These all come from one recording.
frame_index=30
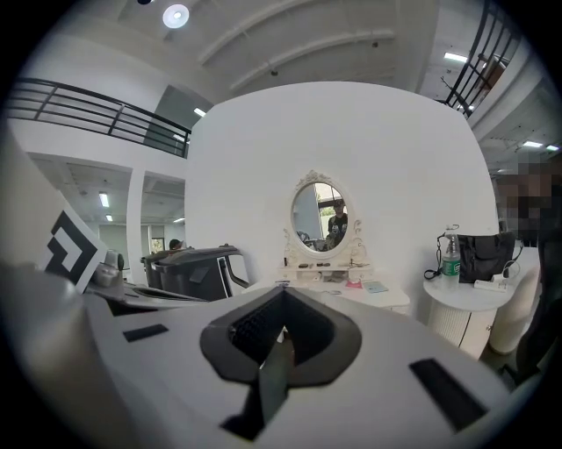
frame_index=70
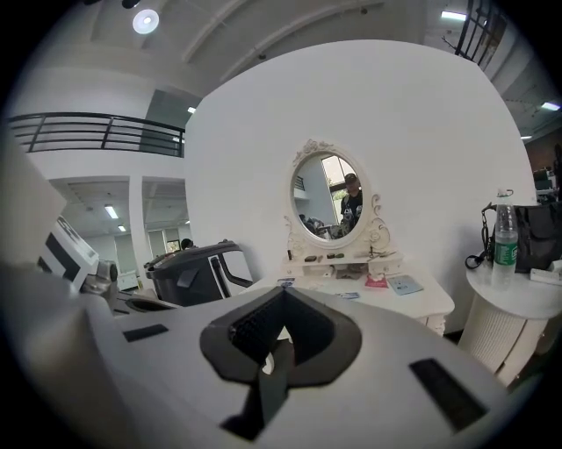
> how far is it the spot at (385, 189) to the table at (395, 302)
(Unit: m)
about 0.56 m
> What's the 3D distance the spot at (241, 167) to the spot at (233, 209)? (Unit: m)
about 0.42 m
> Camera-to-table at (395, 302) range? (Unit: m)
about 0.35 m
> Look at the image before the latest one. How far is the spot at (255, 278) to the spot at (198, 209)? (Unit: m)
about 1.42 m
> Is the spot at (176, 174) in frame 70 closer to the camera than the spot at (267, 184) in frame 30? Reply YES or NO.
NO
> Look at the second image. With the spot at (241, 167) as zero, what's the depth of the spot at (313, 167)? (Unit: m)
about -0.34 m
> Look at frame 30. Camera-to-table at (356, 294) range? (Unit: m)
about 0.63 m
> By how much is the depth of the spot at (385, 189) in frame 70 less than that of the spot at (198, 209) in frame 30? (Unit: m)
1.26 m
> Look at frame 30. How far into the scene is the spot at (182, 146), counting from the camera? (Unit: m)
about 2.34 m
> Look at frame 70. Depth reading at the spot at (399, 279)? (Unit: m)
about 0.46 m
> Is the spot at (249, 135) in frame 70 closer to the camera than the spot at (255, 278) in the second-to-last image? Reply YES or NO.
YES
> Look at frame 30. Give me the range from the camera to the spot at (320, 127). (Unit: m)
about 1.03 m
